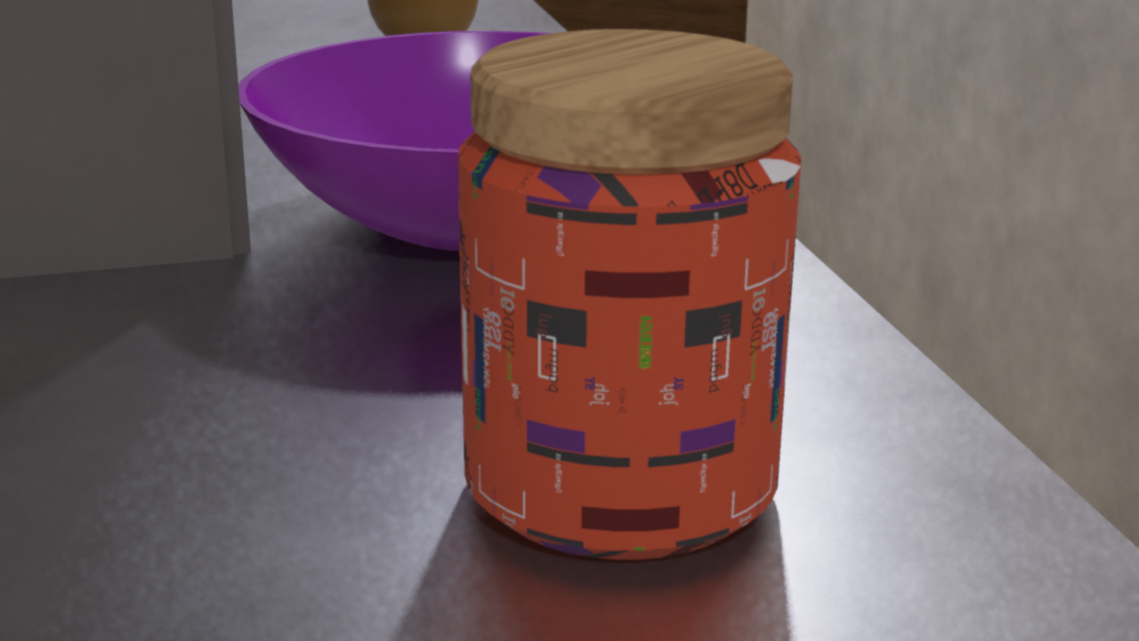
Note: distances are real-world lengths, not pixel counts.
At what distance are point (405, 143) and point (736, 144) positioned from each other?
303 millimetres

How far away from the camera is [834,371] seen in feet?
1.409

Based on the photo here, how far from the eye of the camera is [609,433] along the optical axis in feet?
1.045

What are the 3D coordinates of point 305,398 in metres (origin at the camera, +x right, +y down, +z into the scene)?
(-0.071, 0.021, 0.411)

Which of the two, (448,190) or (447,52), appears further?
(447,52)

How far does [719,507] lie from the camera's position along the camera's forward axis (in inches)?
13.07

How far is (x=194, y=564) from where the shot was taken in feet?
1.094

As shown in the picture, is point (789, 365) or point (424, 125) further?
point (424, 125)

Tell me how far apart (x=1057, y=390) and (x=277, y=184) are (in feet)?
1.542

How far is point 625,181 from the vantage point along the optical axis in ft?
0.988

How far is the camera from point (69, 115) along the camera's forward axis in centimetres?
47.6

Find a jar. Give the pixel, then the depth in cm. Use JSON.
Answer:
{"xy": [626, 287], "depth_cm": 30.6}

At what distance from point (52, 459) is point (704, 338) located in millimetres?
170

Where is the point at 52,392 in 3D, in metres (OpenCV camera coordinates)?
(-0.139, 0.019, 0.413)

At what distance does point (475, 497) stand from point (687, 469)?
53 millimetres

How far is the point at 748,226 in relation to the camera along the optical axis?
12.18 inches

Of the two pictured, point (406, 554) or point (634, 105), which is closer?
point (634, 105)

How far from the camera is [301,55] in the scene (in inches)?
22.49
